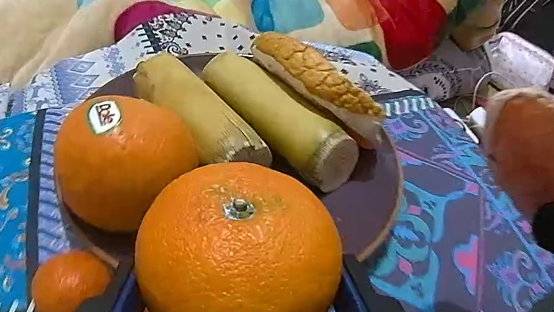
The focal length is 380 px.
**For a 0.05 metres opening, is the pomelo wedge at x=319, y=81 narrow enough? True or false?**
True

**Which one is less deep in the scene, the large orange at x=238, y=259 or the pomelo wedge at x=319, y=81?**
The large orange

